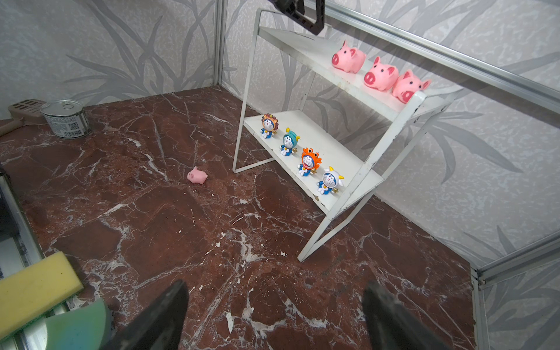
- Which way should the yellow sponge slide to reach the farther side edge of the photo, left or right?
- right
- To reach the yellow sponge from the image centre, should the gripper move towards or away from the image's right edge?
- away from
